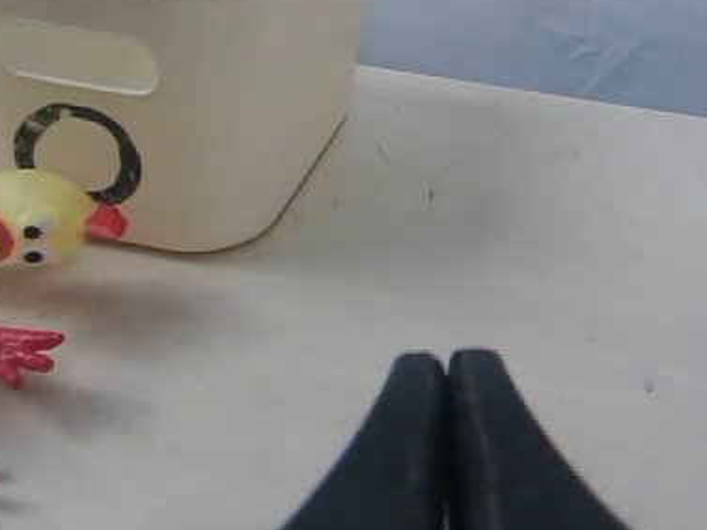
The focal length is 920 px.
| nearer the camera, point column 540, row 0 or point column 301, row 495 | point column 301, row 495 |
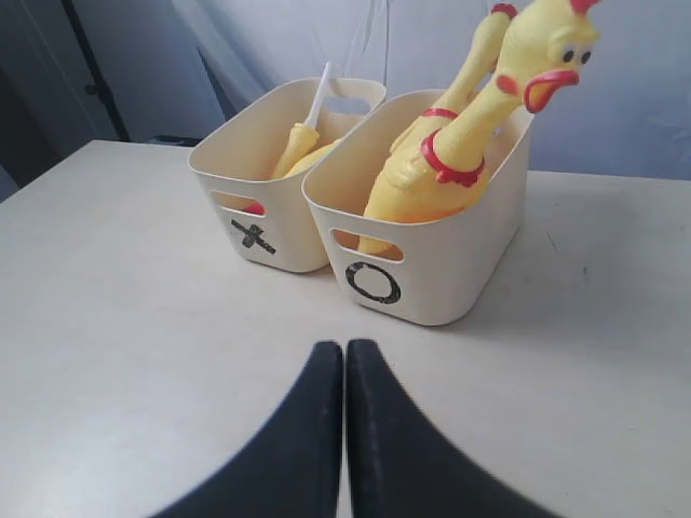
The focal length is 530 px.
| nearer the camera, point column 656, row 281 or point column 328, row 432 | point column 328, row 432 |
